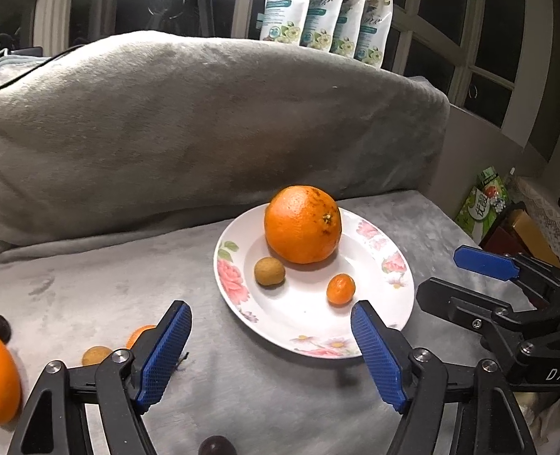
- Give me the range from the camera to the surface at (278, 49). Report lengths in mm. Leave out the unit.
= 200
- Give me the range from the camera to the surface at (470, 303). Report lengths in mm. Leave out the unit.
= 94
- Can you see whether the surface at (86, 316) or the surface at (285, 31) is farther from the camera?
= surface at (285, 31)
- Estimate the true distance between the surface at (416, 63) and the surface at (238, 331). Report lengths in mm. Leave out the unit.
= 1667
- Find the distance between the surface at (238, 331) and the camera. Report lengths in mm. Leave out the unit.
= 186
- Does the surface at (200, 334) appear deeper in the image than the surface at (416, 63)?
= no
